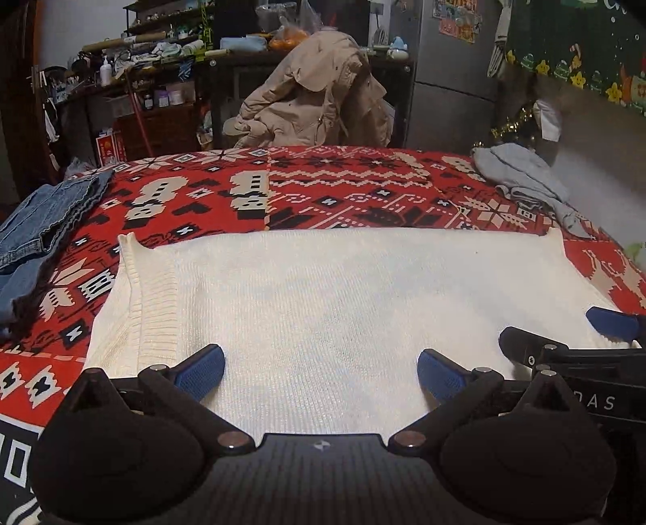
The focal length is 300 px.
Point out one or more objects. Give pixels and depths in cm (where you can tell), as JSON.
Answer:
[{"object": "red patterned blanket", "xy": [343, 181], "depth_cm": 37.6}, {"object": "ribbed band", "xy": [149, 299]}, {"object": "white sweater", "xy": [323, 299], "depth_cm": 18.3}, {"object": "beige coat", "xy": [315, 97], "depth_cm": 81.0}]

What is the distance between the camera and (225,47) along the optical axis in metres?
1.04

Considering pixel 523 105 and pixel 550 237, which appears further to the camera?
pixel 523 105

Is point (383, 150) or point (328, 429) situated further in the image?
point (383, 150)

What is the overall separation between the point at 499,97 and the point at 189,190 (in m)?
1.66

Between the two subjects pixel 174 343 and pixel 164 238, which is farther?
pixel 164 238

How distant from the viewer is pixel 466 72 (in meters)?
1.12

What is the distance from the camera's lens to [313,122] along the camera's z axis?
2.725 feet

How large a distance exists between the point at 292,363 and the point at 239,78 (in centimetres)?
182.0

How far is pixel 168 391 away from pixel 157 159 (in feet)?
1.67

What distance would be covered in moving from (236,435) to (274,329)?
0.10 metres

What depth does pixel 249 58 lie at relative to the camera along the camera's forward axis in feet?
3.60

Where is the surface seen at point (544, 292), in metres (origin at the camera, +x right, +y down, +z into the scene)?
(0.182, 0.009, 0.197)

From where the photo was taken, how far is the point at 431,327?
0.17 metres

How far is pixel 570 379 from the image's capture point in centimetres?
9.8

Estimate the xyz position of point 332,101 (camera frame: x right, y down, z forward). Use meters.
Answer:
(0.031, -0.541, 0.784)

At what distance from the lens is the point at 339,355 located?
154mm

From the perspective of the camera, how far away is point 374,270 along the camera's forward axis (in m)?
0.21
